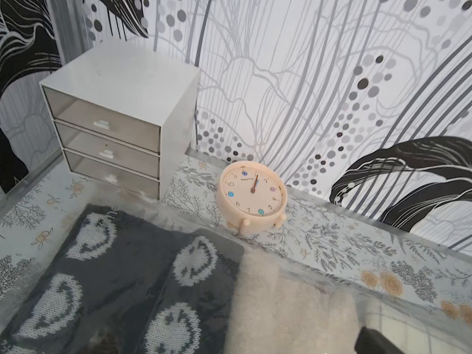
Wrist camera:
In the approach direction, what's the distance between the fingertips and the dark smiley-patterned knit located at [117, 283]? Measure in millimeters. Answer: ~188 mm.
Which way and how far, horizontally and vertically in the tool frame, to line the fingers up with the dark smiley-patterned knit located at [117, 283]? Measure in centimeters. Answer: Left: 15.1 cm, down: 15.6 cm.
